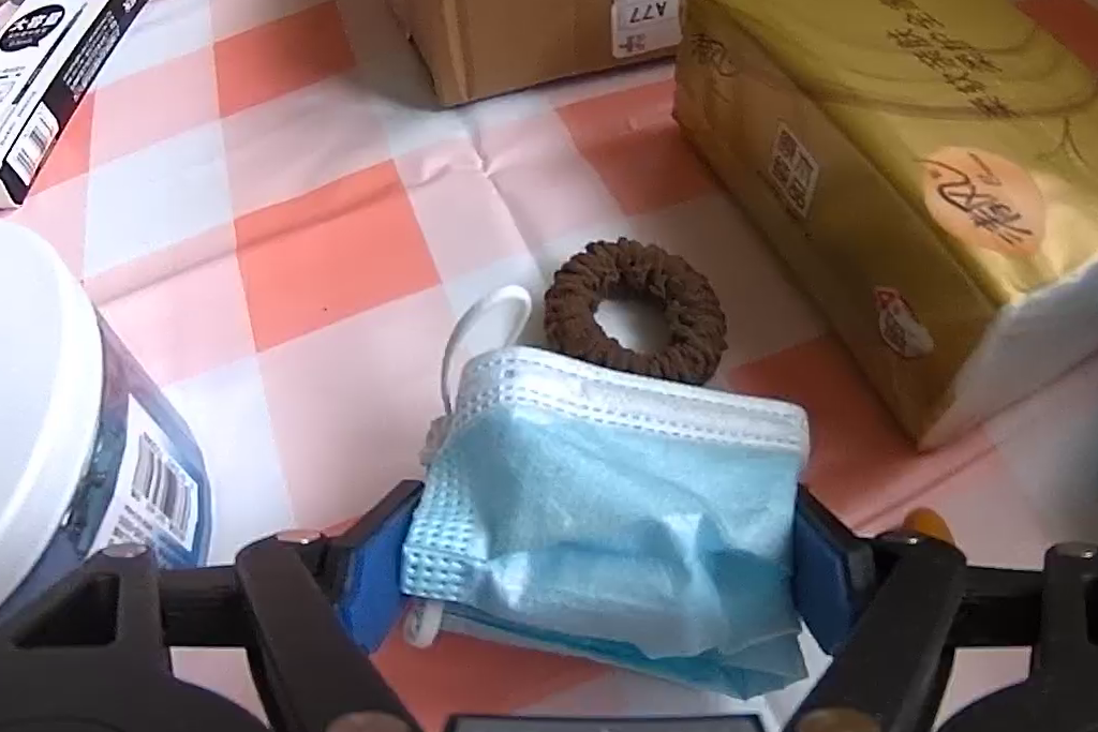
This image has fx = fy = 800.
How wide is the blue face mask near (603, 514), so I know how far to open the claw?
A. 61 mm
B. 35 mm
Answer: A. 61 mm
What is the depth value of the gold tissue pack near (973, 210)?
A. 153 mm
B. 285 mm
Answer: A. 153 mm
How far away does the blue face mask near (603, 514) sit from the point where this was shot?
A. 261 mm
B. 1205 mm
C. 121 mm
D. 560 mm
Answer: C. 121 mm
